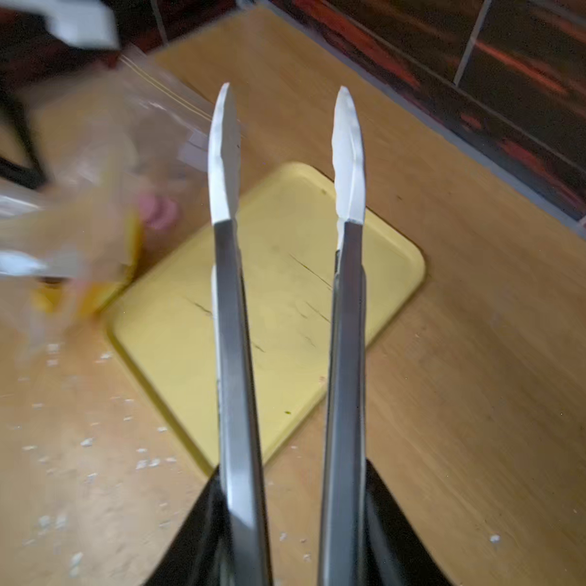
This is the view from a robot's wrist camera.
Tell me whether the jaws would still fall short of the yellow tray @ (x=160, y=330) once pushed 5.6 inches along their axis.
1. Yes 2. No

1

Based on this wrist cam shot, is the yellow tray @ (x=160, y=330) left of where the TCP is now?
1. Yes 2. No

1

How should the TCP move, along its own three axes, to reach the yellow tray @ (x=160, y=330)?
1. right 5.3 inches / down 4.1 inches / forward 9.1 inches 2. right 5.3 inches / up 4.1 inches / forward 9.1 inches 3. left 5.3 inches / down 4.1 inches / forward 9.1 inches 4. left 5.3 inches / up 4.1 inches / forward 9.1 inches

3

